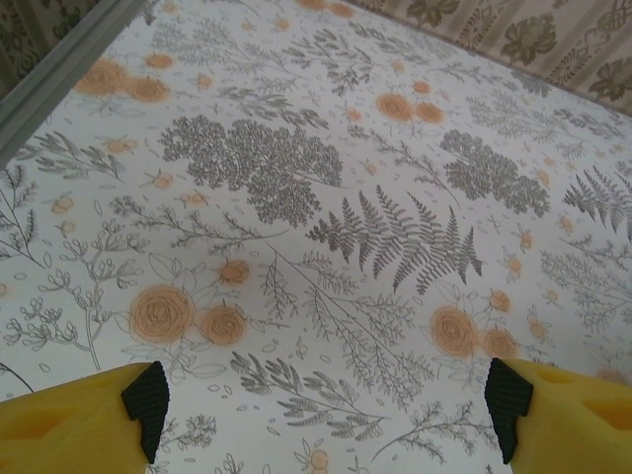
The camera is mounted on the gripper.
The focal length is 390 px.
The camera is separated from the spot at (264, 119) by 35.4 cm.
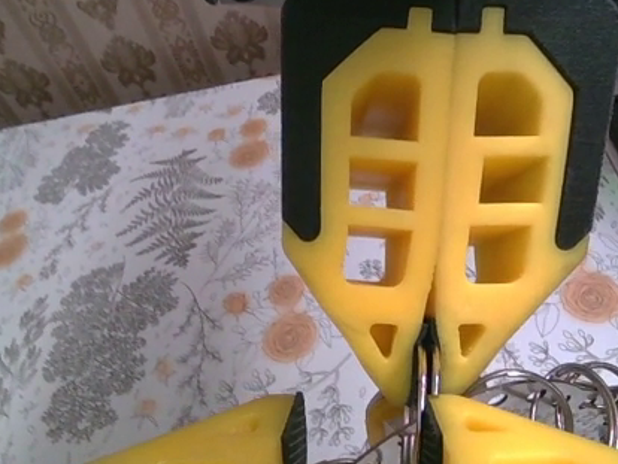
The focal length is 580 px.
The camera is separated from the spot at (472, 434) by 7.4 cm.
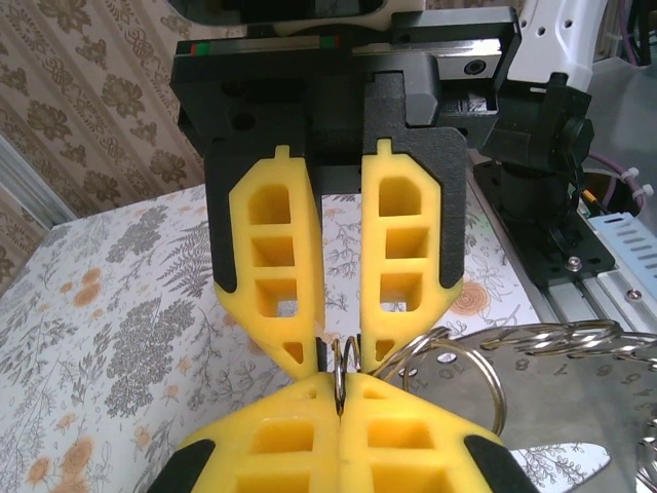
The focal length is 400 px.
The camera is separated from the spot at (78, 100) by 63.7 cm.
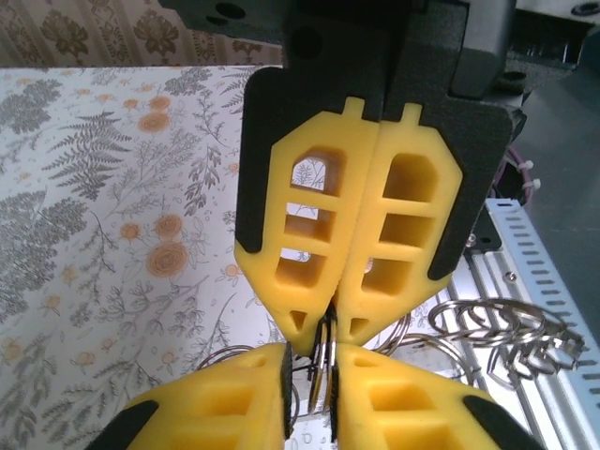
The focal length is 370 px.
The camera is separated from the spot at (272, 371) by 7.4 cm.
